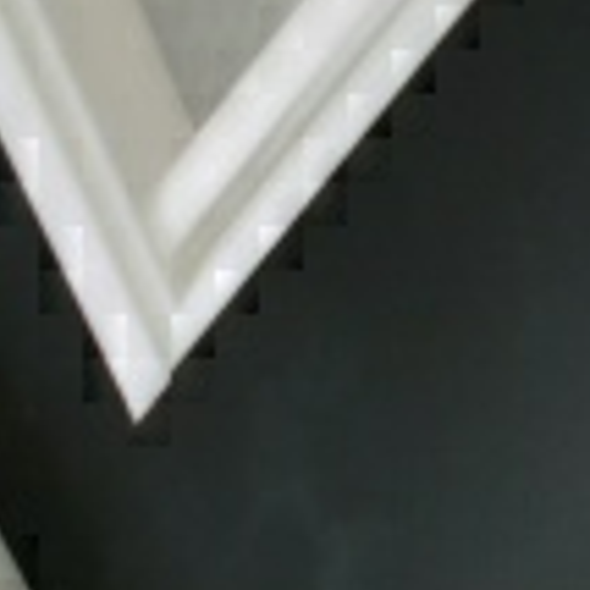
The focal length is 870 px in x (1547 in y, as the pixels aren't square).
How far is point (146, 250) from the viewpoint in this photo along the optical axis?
0.434ft

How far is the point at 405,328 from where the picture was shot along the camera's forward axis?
0.192 meters

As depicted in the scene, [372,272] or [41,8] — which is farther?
[372,272]

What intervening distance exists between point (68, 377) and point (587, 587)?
0.401 ft

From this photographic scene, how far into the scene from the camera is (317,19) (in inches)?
5.15

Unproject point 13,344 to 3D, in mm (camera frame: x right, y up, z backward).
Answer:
(-61, -6, -195)

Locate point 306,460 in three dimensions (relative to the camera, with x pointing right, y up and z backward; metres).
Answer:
(0.003, -0.021, -0.198)

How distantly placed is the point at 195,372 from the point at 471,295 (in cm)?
6.2

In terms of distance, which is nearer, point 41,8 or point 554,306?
point 41,8

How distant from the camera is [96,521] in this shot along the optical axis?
0.661ft

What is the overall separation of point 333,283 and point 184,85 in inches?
1.57

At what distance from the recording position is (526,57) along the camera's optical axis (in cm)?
18.2

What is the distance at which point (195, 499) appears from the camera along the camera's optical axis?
7.88 inches

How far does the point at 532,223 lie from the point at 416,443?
0.125 feet

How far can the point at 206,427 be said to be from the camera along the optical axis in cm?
19.7

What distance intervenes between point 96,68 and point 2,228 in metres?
0.061

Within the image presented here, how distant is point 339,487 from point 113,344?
8.0 cm

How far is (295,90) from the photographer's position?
0.132 meters

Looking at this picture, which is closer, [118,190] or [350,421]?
[118,190]

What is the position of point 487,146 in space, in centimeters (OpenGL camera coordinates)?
(4.2, 1.8, -18.5)

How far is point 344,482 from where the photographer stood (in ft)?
0.652
